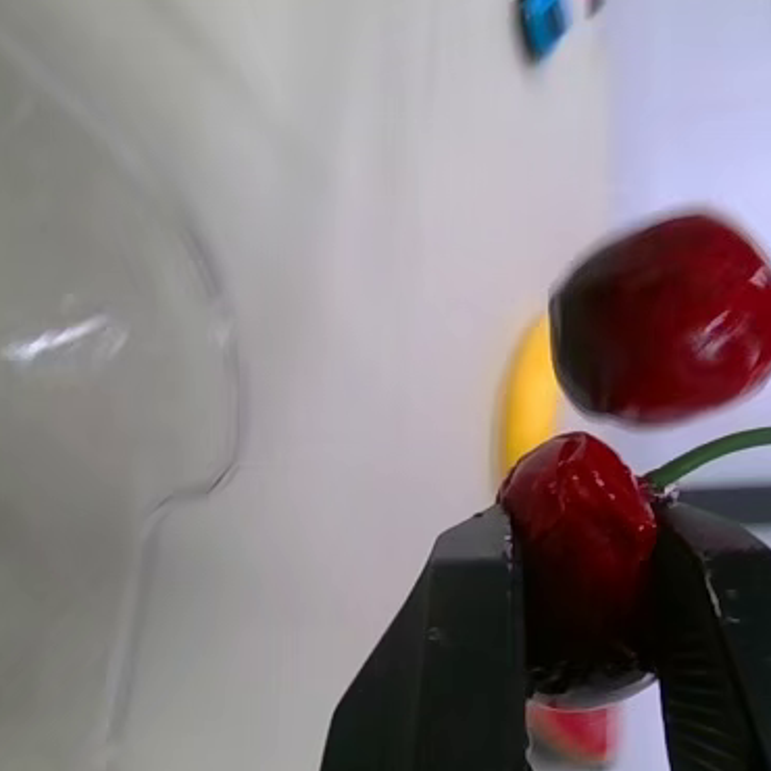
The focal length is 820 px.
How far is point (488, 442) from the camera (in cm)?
47.3
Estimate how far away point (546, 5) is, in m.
0.569
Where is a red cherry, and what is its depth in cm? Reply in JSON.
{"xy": [676, 319], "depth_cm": 9.5}
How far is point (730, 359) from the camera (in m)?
0.098
